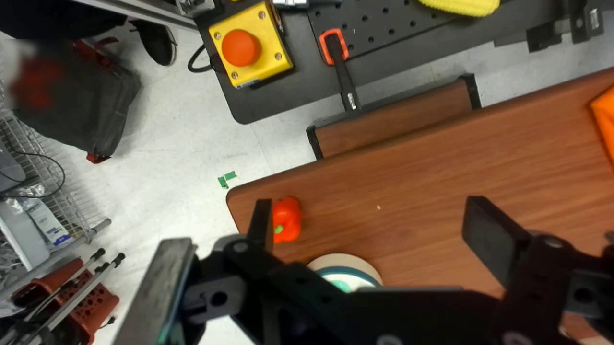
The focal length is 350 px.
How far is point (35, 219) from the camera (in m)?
1.24
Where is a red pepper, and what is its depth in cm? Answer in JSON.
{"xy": [286, 210], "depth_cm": 42.2}
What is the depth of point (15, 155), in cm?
118.6
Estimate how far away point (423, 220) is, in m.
0.46
